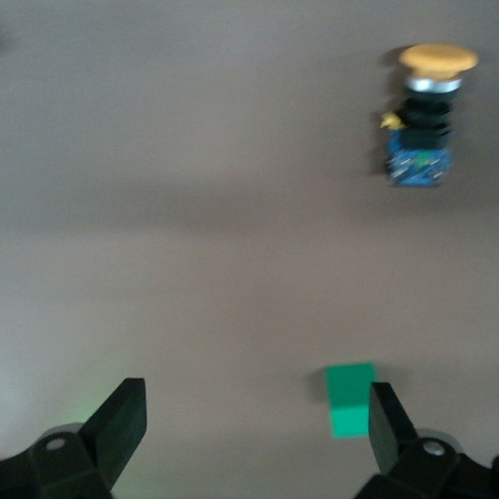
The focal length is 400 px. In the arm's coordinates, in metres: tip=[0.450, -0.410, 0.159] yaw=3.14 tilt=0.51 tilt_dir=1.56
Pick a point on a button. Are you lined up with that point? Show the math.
Button: pixel (425, 113)
Spot straight below the gripper: (269, 210)
Offset right in the picture ≈ 0.096 m
Offset up in the picture ≈ 0.077 m
Picture right, in the arm's axes = (cos(yaw), sin(yaw)) = (cos(3.14), sin(3.14)) = (-1.000, 0.002)
Picture up, in the arm's axes = (-sin(yaw), cos(yaw)) = (-0.002, -1.000)
Move = offset right * picture right + offset up * picture up = 0.096 * (-1.000, 0.002) + 0.077 * (-0.002, -1.000) = (-0.096, -0.077) m
Goal = tip + move = (0.450, -0.410) + (-0.096, -0.077) = (0.354, -0.487) m
Distance to move = sqrt((-0.096)^2 + (-0.077)^2) = 0.123 m
Lined up (within 0.02 m)? 0.123 >= 0.02, so no
